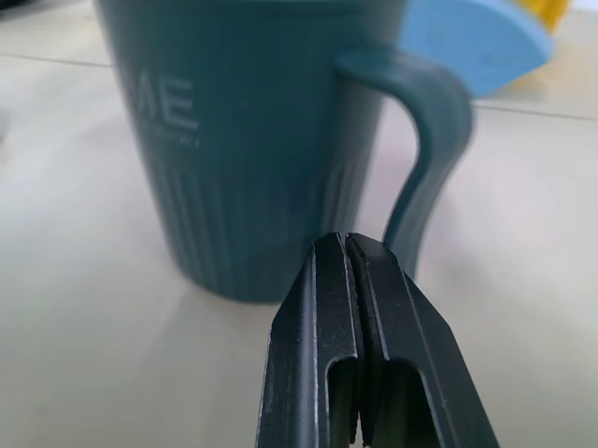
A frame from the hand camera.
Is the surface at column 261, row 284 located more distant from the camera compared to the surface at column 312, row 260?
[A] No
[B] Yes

[B]

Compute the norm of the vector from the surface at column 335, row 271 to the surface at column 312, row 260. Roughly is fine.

6 mm

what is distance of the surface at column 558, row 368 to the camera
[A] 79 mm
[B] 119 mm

[B]

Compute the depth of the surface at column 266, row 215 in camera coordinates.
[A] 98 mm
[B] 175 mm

[A]

